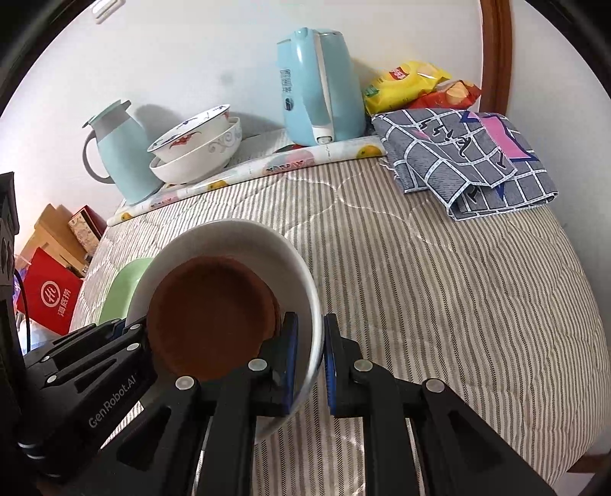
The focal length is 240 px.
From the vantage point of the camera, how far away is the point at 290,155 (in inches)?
13.01

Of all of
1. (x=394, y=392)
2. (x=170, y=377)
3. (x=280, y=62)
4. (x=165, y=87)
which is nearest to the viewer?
(x=394, y=392)

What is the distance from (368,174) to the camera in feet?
1.028

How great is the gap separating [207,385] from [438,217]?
279 millimetres

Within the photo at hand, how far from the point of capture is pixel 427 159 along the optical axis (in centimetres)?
22.8

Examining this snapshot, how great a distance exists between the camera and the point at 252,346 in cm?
11.3

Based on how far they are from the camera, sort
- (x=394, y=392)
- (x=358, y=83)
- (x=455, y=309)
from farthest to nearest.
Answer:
(x=358, y=83), (x=455, y=309), (x=394, y=392)

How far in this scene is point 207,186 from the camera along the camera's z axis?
1.164ft

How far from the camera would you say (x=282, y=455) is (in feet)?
0.477

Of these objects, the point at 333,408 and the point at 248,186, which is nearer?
the point at 333,408

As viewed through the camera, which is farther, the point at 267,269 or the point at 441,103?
the point at 441,103

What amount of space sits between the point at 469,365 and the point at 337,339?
156 millimetres

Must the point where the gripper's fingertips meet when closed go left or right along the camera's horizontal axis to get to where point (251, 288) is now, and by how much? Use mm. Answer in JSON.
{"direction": "left", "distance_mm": 32}

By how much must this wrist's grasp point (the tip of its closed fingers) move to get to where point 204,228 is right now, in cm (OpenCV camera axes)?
(-6.6, -5.5, 0.3)

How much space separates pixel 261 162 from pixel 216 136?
10.7cm

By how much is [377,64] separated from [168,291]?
53.4 centimetres

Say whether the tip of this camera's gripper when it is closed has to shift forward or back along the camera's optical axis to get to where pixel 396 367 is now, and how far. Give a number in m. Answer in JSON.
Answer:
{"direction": "forward", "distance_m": 0.043}

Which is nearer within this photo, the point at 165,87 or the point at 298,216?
the point at 298,216

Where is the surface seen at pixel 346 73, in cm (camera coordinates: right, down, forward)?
(5.6, -28.9, 27.7)

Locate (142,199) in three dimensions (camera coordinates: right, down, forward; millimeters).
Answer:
(-379, -136, 416)

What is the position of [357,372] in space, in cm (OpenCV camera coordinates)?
(1.6, 3.9, 7.3)

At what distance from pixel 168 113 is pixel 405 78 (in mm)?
512

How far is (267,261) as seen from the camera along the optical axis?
132 mm

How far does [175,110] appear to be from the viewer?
39.1 cm

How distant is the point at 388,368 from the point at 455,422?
13.3cm

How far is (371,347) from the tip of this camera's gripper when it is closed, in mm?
86

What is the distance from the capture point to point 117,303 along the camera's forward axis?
0.235 meters
